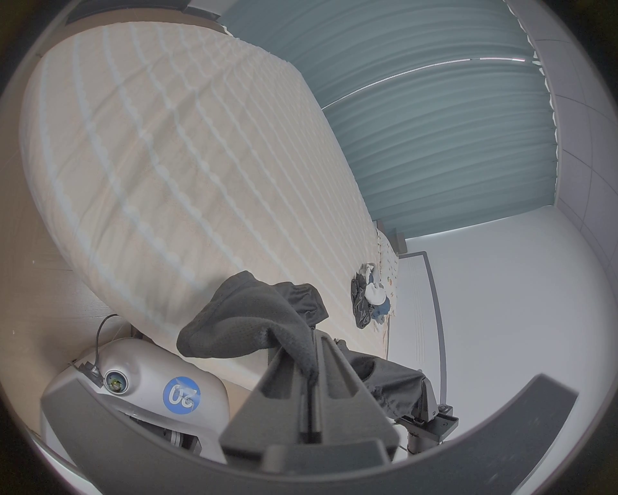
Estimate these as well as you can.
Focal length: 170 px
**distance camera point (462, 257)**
129.9 cm.

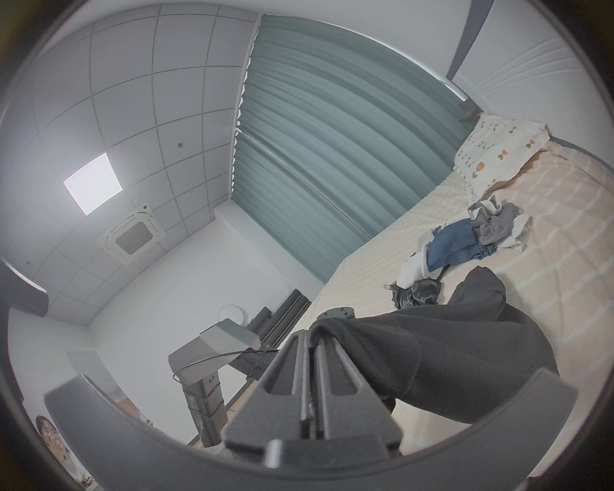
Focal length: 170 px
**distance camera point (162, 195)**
192.9 cm.

